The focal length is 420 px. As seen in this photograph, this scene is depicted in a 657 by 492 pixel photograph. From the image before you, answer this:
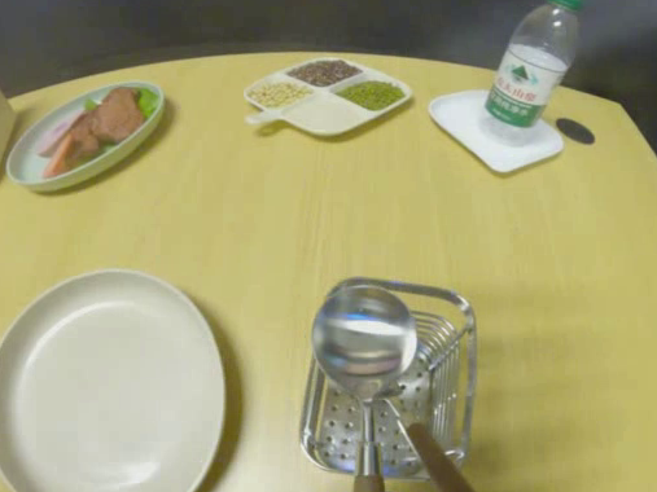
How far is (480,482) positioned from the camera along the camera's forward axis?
0.224 meters

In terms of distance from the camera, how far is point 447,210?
0.375m

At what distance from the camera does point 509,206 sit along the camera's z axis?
379 mm

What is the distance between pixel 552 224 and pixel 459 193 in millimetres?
95

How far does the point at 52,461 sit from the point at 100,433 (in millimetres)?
54

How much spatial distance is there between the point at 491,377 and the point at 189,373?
0.215 meters

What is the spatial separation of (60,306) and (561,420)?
40.3 centimetres

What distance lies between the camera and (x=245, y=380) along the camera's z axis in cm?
27.7

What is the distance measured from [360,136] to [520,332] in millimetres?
281

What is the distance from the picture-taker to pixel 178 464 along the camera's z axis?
0.230 metres

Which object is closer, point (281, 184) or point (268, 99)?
point (281, 184)

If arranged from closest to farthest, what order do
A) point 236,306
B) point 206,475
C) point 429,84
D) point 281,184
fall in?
point 206,475, point 236,306, point 281,184, point 429,84

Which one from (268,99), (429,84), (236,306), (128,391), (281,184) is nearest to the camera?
(128,391)

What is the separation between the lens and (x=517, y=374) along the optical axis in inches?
10.77

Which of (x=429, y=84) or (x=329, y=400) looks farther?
(x=429, y=84)

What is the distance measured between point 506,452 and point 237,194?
33.4cm

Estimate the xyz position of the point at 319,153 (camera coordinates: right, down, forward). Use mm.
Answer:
(-11, -110, 427)

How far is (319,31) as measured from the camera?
0.617 metres

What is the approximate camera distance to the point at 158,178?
1.357ft

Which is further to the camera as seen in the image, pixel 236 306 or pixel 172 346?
pixel 236 306

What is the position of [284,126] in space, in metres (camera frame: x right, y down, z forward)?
(-0.051, -0.157, 0.462)

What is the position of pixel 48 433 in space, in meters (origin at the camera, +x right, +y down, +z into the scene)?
(-0.221, 0.142, 0.242)

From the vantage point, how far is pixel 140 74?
59.2 cm
